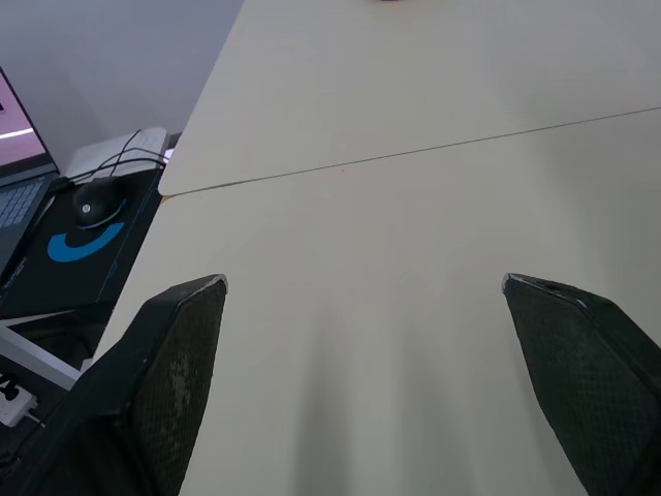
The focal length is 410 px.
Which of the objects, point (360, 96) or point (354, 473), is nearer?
point (354, 473)

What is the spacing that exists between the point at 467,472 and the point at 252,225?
0.16 m

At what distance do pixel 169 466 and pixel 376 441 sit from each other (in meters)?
0.09

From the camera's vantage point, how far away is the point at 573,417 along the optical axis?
0.07 metres

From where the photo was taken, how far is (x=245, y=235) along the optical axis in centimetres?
22.9

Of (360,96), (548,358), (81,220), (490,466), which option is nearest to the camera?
(548,358)

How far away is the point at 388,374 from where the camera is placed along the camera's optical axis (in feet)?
0.51

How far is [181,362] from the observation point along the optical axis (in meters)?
0.07

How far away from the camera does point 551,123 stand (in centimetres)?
22.7

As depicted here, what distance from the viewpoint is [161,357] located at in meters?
0.06

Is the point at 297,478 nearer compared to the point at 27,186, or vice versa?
the point at 297,478

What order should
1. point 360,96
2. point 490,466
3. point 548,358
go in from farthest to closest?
1. point 360,96
2. point 490,466
3. point 548,358

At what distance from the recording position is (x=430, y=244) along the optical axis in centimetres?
19.3

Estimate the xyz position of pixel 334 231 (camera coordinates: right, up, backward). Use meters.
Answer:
(0.001, 0.008, -0.214)

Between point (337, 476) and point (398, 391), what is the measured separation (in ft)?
0.12

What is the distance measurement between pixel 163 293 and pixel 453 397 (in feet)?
0.36

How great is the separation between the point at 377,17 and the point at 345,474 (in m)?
0.38

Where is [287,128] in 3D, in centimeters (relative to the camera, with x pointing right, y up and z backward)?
(-3.1, 8.4, -28.8)

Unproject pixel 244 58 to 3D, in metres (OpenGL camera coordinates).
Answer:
(-0.085, 0.184, -0.393)

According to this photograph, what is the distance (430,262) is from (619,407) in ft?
0.41

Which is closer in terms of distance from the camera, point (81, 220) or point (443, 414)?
point (443, 414)

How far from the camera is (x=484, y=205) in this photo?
0.20m

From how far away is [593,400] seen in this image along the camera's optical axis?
0.223 ft
